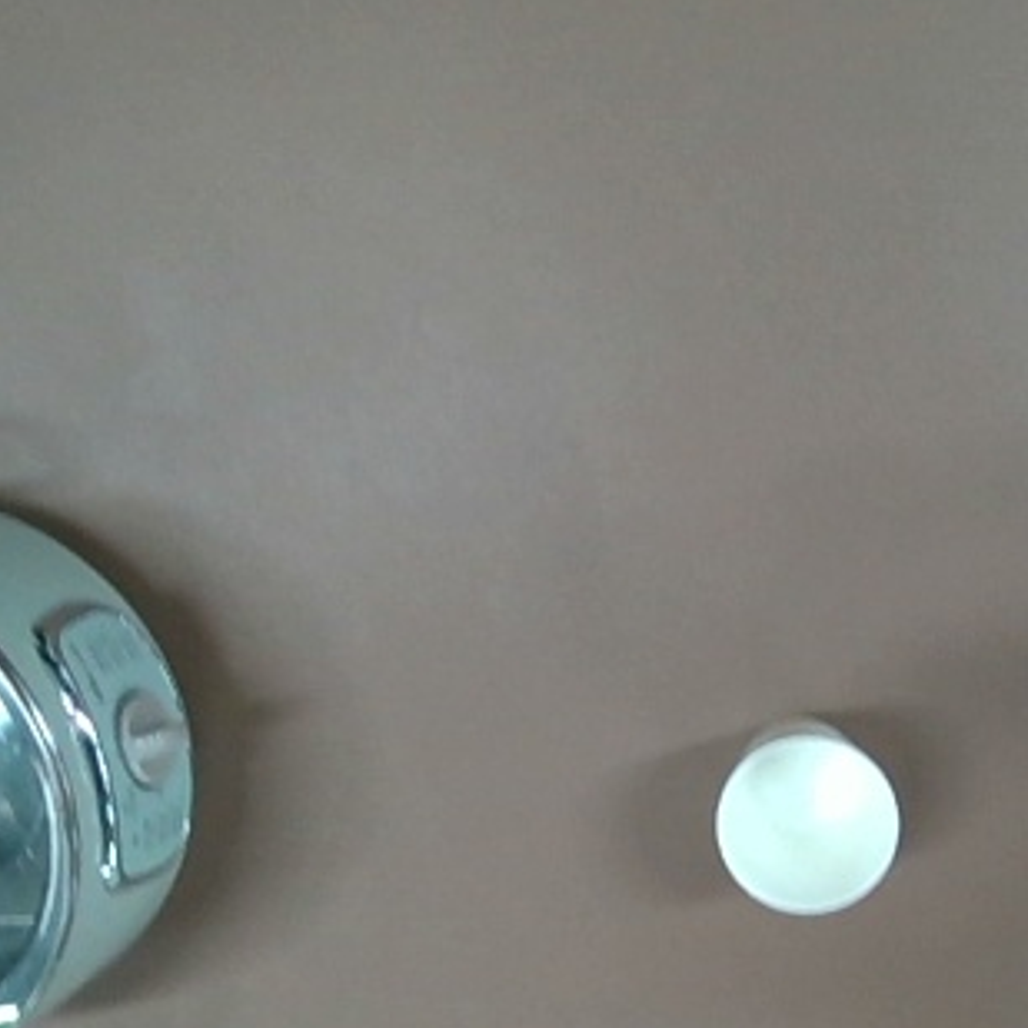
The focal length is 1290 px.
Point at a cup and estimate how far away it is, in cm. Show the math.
Position in the image: (810, 823)
Edge pixels: (732, 772), (884, 873)
Size in pixels = sqrt((884 - 732)^2 + (873 - 772)^2) = 182 px
Physical size: about 7.7 cm
Depth = focal length * physical size / size in pixels = 1290 * 7.7 / 182 = 54.6 cm
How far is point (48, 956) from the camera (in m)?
0.51
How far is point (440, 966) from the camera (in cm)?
64.9
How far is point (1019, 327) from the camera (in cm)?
59.0
